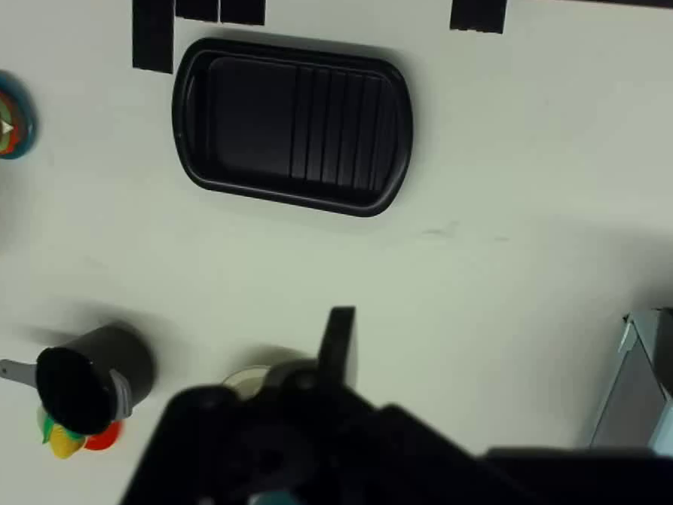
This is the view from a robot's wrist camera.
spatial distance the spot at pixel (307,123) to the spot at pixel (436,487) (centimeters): 52
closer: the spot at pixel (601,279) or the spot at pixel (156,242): spot at pixel (601,279)
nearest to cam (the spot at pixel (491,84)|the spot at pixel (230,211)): spot at pixel (491,84)
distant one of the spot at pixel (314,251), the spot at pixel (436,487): spot at pixel (314,251)
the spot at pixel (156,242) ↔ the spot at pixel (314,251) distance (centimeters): 20
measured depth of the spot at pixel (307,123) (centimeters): 57
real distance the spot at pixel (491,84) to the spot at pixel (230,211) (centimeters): 32
